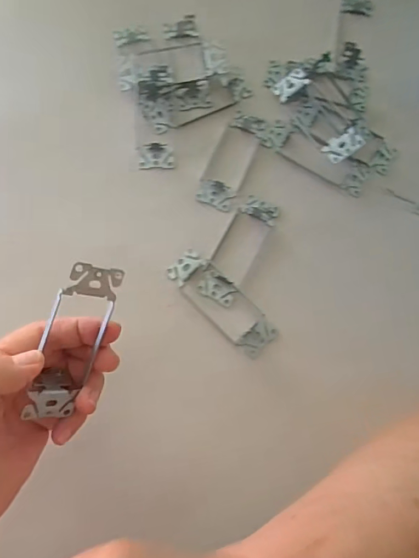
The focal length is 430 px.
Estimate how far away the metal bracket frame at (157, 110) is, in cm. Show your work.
Edges: (154, 65), (155, 168)
Real span ≈ 9.7 cm
Span in pixels = sqrt((155 - 154)^2 + (168 - 65)^2) = 103 px
Distance from the camera = focal length * real span / span in pixels = 430 * 9.7 / 103 = 40.5 cm
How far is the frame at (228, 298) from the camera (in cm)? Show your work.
Edges: (178, 259), (265, 347)
Real span ≈ 10.6 cm
Span in pixels = sqrt((265 - 178)^2 + (347 - 259)^2) = 124 px
Distance from the camera = focal length * real span / span in pixels = 430 * 10.6 / 124 = 36.8 cm
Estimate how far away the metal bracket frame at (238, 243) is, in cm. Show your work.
Edges: (269, 203), (215, 301)
Real span ≈ 9.9 cm
Span in pixels = sqrt((269 - 215)^2 + (301 - 203)^2) = 112 px
Distance from the camera = focal length * real span / span in pixels = 430 * 9.9 / 112 = 38.0 cm
